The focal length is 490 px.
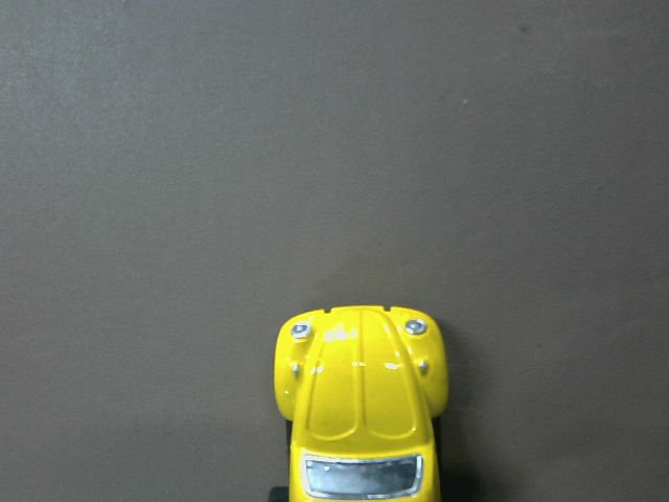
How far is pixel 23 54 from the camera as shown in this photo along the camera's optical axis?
0.156m

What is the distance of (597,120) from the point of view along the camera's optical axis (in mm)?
139

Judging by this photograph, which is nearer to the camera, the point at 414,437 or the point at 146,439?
the point at 414,437

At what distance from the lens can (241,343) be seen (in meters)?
0.153

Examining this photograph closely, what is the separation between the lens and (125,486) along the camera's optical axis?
0.521 feet

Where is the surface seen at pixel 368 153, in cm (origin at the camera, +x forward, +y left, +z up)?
(14.6, -1.0, 3.0)

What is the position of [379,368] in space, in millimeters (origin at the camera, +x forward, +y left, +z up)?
(117, -11, -28)

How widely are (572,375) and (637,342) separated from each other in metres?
0.021

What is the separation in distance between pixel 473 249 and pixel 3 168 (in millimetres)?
152

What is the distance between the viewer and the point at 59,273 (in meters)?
0.158

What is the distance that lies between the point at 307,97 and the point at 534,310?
0.093 meters

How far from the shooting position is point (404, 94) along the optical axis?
14.4 cm

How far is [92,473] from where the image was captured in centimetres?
16.0

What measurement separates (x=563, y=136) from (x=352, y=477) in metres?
0.109

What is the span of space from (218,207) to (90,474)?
3.87 inches

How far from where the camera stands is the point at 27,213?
15.8 centimetres

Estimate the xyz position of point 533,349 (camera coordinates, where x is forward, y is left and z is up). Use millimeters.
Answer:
(144, -59, -28)

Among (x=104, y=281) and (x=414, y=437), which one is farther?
(x=104, y=281)

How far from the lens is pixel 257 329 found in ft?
0.499

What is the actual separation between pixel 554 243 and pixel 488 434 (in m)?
0.060
